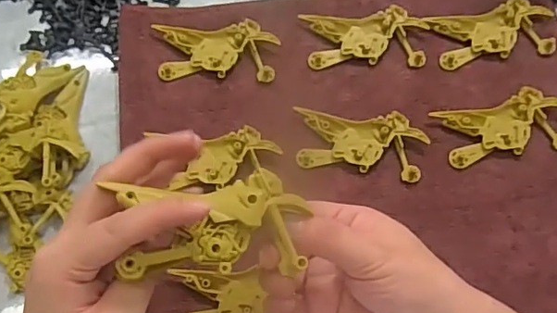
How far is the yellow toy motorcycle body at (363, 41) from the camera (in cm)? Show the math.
Edges: (309, 29), (427, 25)
Physical span ≈ 10.1 cm
Span in pixels = √((427 − 309)² + (29 − 25)²) = 118 px
Focal length ≈ 520 px
Depth = focal length × physical span ÷ span in pixels = 520 × 10.1 ÷ 118 = 44.5 cm
